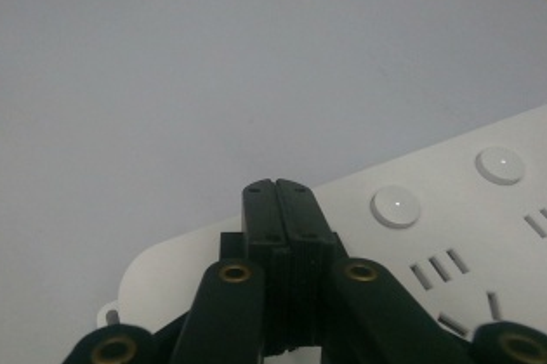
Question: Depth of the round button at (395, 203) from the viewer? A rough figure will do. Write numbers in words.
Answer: twelve centimetres

